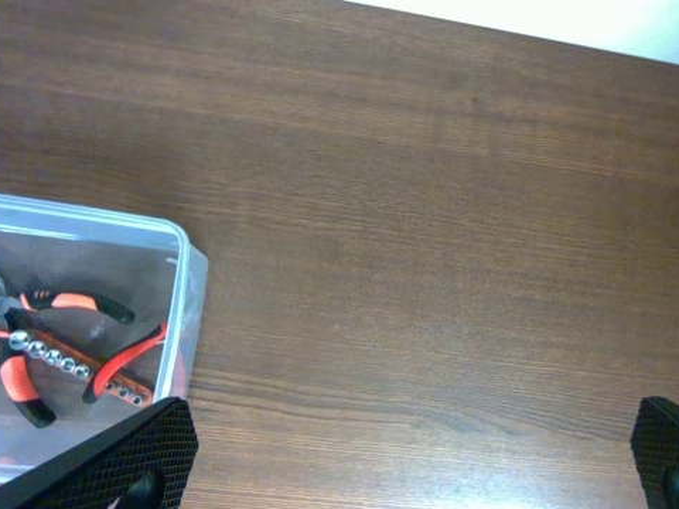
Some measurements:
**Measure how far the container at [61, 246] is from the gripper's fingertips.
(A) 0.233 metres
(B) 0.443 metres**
B

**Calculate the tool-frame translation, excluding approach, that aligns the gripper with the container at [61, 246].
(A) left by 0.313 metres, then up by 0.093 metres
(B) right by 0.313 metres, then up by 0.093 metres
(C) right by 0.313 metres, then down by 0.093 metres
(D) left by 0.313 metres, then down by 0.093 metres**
D

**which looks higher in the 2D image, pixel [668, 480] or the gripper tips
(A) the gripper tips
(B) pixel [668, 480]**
A

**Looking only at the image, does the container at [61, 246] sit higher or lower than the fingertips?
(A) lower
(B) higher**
B

